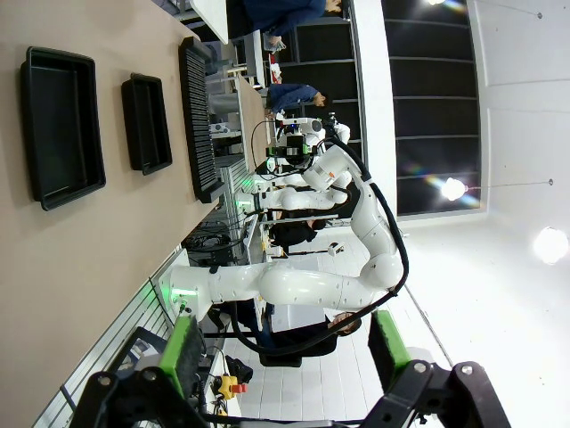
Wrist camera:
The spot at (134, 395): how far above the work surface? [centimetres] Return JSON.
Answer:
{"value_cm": 24.6}
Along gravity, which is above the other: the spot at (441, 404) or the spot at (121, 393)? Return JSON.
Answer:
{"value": "spot at (441, 404)"}
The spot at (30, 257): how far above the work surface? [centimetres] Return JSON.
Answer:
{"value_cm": 0.0}
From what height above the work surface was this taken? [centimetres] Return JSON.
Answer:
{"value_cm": 30.6}
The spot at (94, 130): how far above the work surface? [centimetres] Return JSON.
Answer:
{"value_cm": 2.6}
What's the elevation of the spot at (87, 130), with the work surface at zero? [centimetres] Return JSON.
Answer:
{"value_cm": 1.6}
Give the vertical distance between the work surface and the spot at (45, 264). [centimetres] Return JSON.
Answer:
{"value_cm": 0.0}
